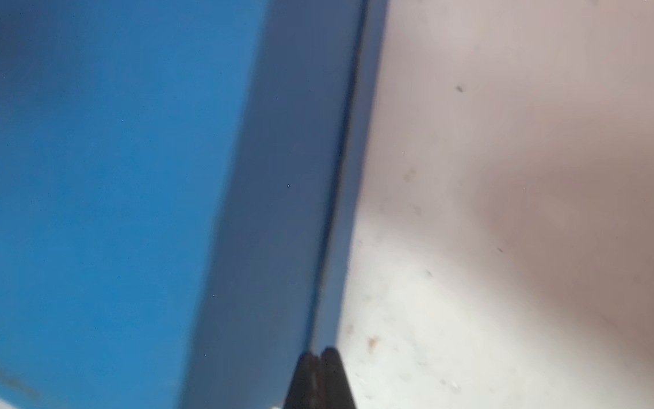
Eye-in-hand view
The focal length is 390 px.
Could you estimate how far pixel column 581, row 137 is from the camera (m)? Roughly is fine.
0.18 metres.
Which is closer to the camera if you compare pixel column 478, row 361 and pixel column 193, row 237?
Looks like pixel column 193, row 237.
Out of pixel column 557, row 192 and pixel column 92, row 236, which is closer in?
Pretty sure it's pixel column 92, row 236.
